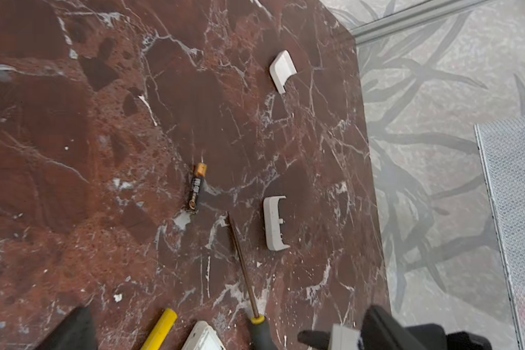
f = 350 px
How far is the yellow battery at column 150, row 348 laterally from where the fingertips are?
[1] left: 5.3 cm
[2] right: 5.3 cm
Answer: 1
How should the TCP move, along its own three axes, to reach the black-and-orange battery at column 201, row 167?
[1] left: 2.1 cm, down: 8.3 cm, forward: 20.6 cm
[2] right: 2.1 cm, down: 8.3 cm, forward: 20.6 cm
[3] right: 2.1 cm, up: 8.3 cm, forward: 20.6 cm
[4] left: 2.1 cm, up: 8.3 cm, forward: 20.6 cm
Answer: 1
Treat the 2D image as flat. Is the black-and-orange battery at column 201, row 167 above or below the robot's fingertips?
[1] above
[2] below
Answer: 1
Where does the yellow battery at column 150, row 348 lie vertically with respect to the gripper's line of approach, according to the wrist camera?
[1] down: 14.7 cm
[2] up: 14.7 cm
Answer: 1
